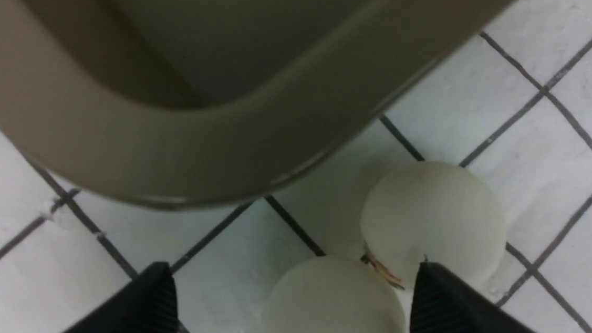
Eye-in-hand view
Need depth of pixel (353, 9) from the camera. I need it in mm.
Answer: 169
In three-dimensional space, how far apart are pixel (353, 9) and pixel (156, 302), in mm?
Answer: 120
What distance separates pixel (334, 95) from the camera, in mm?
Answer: 71
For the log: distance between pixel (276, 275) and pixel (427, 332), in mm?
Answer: 56
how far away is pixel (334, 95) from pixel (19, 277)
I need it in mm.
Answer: 125
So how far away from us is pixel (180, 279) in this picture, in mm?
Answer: 148
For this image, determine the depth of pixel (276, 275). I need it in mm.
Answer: 151
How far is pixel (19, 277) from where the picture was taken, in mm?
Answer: 144
